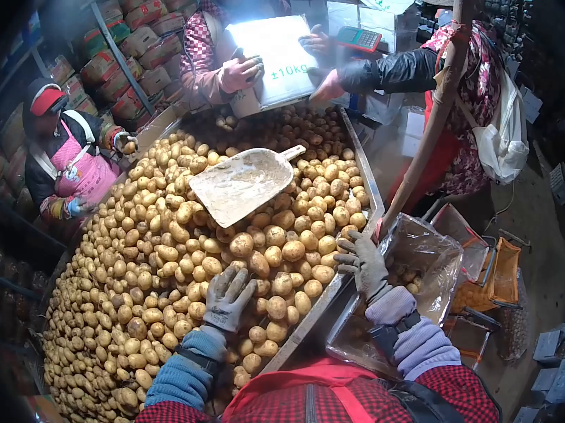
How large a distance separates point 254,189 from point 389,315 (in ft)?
1.46

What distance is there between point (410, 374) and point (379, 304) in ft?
0.54

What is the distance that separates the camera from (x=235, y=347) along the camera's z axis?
46.6cm

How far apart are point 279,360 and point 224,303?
0.586 ft

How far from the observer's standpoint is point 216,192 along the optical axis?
0.53m

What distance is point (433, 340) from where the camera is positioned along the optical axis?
0.28 m

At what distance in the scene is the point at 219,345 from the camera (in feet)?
1.19

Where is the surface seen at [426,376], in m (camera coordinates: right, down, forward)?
(0.219, 0.258, 0.204)

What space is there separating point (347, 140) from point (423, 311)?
2.056 feet

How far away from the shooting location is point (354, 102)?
1.28m

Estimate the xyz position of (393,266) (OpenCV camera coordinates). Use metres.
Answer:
(0.402, 0.202, 0.698)

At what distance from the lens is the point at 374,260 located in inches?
15.54

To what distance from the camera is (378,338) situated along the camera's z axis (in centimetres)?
32.2

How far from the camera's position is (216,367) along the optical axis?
0.34 metres

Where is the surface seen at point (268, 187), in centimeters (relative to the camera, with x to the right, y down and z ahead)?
(-3.7, -6.6, 58.5)

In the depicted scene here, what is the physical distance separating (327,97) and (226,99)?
11.80 inches

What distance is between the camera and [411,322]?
1.045ft

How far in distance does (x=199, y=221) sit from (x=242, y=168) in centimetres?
18.8
